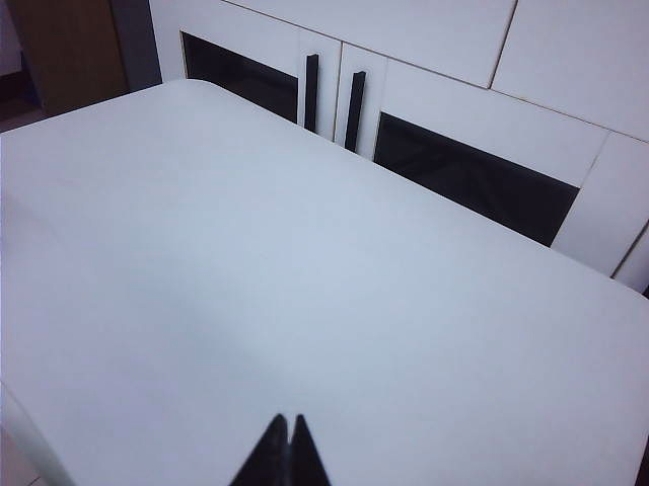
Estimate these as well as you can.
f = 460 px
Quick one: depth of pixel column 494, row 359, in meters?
0.38 meters
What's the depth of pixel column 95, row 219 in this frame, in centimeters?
46 centimeters
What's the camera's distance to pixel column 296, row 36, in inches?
25 inches
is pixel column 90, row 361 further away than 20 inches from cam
no
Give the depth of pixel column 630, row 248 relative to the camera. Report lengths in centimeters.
49 centimeters
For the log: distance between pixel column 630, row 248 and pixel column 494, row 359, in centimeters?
24 centimeters
